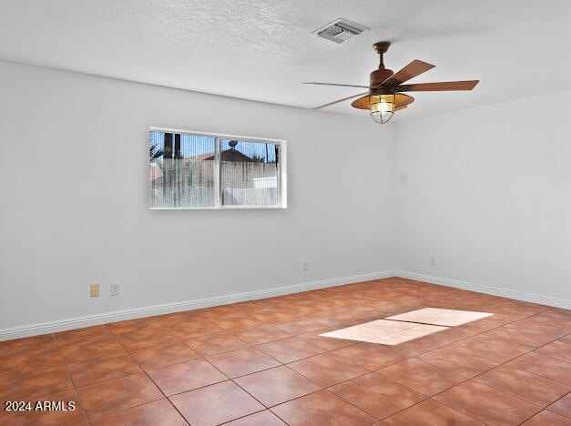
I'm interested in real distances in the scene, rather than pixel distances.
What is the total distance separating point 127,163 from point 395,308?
126 inches

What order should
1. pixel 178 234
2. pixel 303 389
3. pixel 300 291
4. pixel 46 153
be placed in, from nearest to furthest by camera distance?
pixel 303 389
pixel 46 153
pixel 178 234
pixel 300 291

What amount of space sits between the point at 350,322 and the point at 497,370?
1384mm

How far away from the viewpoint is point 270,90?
4.19 meters

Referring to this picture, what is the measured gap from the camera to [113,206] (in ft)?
12.4

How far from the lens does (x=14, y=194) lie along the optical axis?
10.9 feet

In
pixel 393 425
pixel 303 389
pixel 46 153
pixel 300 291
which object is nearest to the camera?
pixel 393 425

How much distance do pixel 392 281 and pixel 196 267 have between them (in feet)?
9.66

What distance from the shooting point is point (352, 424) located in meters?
2.03

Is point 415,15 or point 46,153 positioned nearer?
point 415,15

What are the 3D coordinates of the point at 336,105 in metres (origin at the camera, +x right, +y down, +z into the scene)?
(0.64, -1.35, 4.89)

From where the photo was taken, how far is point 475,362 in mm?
2826

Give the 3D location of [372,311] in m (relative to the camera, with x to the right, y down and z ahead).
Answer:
(0.92, 1.06, 4.16)

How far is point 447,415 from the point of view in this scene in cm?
212

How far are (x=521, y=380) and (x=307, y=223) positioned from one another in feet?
9.90

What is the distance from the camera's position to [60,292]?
11.5 ft

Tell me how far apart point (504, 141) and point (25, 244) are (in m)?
5.25

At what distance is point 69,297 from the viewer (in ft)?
11.7

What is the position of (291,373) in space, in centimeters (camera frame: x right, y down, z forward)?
(4, 109, 265)

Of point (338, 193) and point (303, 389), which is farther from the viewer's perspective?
point (338, 193)

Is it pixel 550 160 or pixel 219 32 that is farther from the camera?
pixel 550 160

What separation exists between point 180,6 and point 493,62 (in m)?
2.65

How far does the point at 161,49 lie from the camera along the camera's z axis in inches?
120
